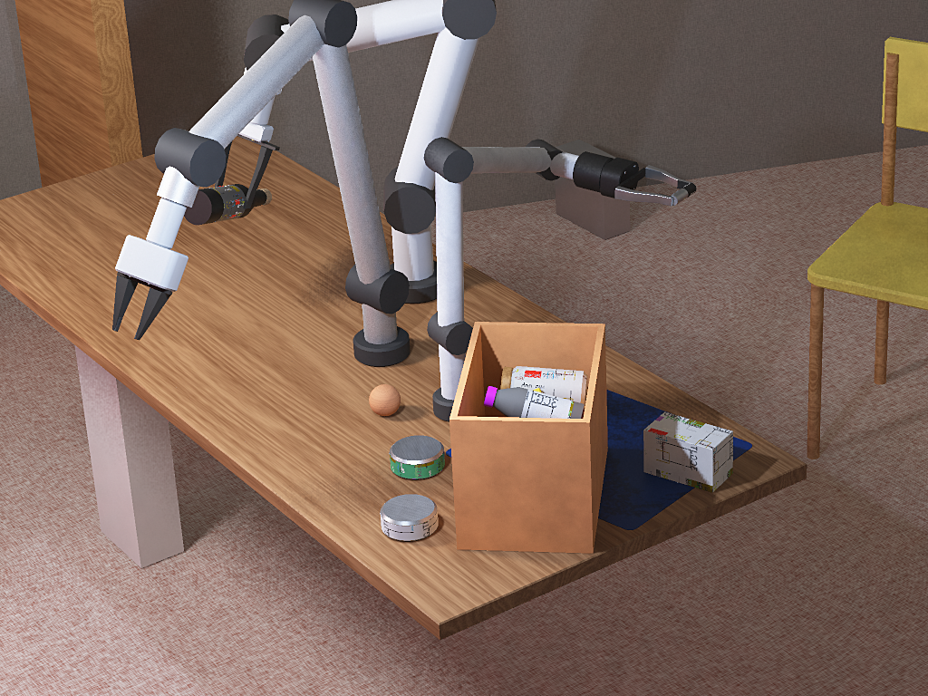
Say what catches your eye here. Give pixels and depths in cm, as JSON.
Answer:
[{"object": "box", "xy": [688, 451], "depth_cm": 356.6}, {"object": "can", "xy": [417, 458], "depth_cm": 363.9}]

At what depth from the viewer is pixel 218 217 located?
405.0 cm

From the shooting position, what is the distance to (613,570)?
4.90m

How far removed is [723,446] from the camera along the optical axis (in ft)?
11.70

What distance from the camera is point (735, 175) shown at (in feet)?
21.69

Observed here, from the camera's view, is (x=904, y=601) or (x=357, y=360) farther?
(x=904, y=601)

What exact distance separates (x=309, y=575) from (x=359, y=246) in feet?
4.08

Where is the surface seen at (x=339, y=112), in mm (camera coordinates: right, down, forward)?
(-197, -371, 3735)

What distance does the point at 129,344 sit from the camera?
4.09 metres

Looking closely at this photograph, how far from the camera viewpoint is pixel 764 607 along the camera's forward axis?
4753 mm

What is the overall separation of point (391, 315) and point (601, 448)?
551 mm

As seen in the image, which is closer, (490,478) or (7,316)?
(490,478)

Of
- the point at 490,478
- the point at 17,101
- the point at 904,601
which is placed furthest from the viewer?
the point at 17,101

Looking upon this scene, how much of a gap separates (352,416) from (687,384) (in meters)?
1.88

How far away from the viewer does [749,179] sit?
259.06 inches

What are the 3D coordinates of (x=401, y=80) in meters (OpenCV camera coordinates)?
(-0.164, -0.709, 6.262)

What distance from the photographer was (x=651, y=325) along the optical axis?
230.06 inches

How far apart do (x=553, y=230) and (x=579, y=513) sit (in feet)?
9.81
